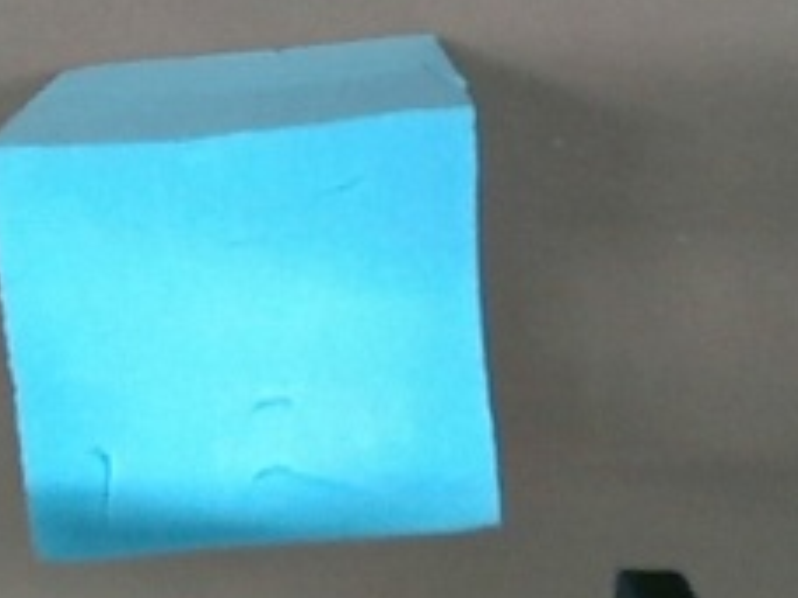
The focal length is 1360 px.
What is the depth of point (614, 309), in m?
0.235
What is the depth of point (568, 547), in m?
0.244
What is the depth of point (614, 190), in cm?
23.1
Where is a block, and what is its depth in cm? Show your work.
Pixel: (246, 299)
Edges: (1, 316), (479, 281)
Apparent span = √((479 − 1)² + (316 − 281)²) = 479 px
True span ≈ 6.2 cm
Depth = focal length × true span / apparent span = 1360 × 6.2 / 479 = 17.6 cm
